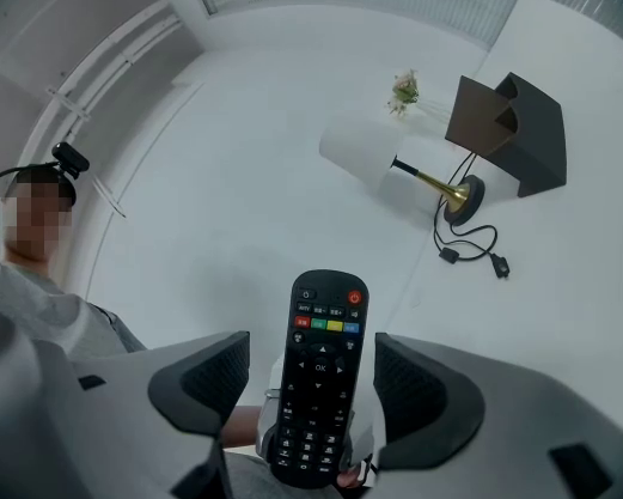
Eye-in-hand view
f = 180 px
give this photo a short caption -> gripper view of a white tabletop
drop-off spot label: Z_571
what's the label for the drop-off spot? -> Z_571
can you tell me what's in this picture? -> a black remote control is between the jaws of a gripper above a white surface, with a lamp lying on its side, a dark grey box-like object, some flowers and a person off to the left.
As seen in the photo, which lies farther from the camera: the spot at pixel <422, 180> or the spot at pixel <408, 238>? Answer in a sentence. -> The spot at pixel <408, 238>, it's more distant.
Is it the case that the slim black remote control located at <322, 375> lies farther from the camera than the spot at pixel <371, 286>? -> No
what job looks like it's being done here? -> handling a remote control with a gripper
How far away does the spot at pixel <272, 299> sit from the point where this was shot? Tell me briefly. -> Maybe 21.5 inches.
